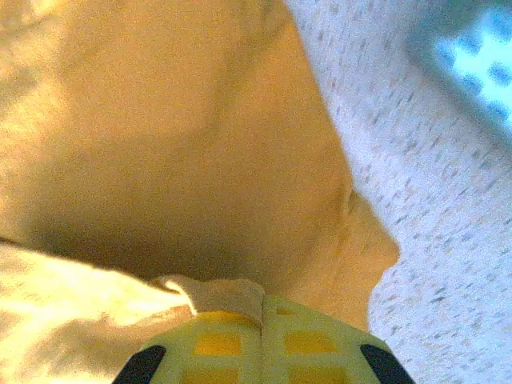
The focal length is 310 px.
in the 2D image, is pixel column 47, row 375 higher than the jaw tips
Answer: no
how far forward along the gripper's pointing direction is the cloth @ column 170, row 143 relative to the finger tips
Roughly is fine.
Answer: 8 centimetres
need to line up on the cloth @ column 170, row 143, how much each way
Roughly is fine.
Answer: left: 4 centimetres, up: 3 centimetres
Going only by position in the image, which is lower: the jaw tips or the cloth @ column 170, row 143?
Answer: the jaw tips
